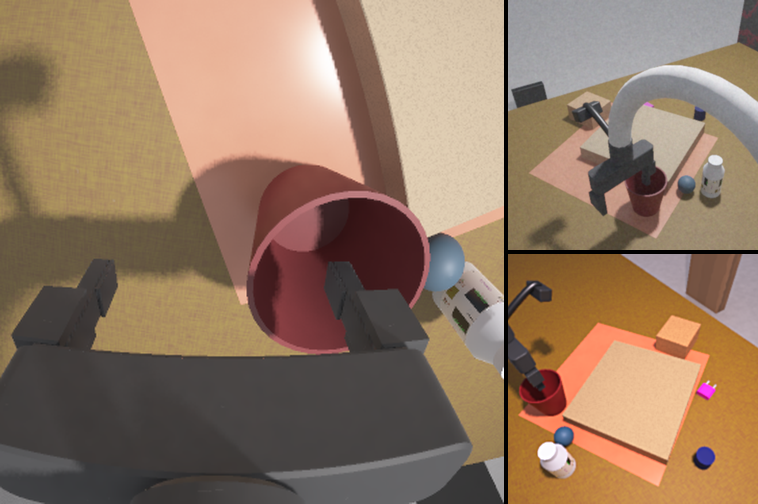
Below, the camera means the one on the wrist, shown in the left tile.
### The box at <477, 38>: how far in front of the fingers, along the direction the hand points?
0.040 metres

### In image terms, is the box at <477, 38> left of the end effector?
no

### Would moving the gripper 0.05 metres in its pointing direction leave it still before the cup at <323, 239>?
yes

